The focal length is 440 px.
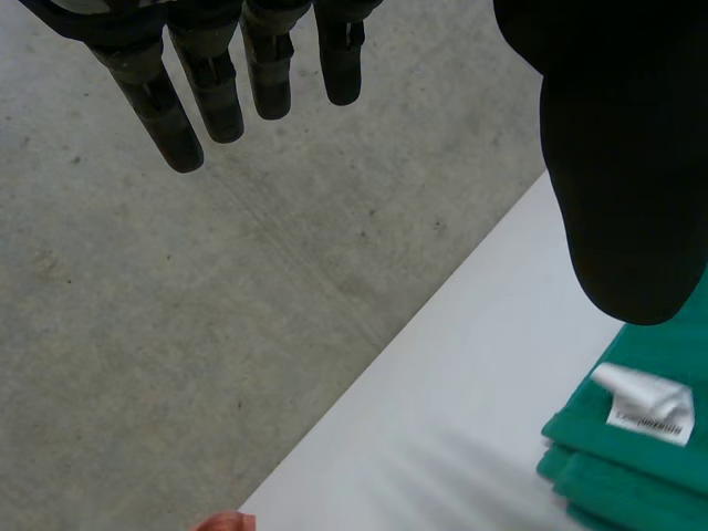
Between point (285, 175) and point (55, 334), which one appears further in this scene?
point (285, 175)

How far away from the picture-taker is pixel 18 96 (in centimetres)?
55.3

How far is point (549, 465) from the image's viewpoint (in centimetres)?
26.5

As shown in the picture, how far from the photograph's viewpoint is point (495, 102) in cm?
79.3

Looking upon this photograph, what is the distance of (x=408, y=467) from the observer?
389 millimetres

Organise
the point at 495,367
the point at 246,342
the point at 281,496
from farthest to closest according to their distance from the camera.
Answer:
the point at 246,342 → the point at 281,496 → the point at 495,367

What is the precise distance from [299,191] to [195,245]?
17.1 centimetres

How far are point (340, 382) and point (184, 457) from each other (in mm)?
236

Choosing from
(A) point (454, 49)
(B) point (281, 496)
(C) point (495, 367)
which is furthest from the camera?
(A) point (454, 49)

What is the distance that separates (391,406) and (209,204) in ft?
1.223

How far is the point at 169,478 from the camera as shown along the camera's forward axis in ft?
1.880

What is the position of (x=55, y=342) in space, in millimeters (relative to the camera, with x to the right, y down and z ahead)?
(-379, 93, 545)

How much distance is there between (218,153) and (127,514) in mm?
500

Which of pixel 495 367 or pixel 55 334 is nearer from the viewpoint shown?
pixel 495 367

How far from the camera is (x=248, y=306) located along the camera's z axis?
0.624m

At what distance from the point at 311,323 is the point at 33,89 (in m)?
0.482

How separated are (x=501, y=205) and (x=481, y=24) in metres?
0.339

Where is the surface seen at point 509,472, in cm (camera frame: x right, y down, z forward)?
(10.8, 14.3, 30.2)

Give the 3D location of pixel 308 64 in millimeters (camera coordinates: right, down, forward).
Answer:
(-74, -323, 683)

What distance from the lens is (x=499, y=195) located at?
2.559 ft

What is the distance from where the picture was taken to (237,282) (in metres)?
0.622

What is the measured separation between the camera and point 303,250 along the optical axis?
25.86 inches

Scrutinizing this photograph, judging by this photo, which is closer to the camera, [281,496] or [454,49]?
[281,496]
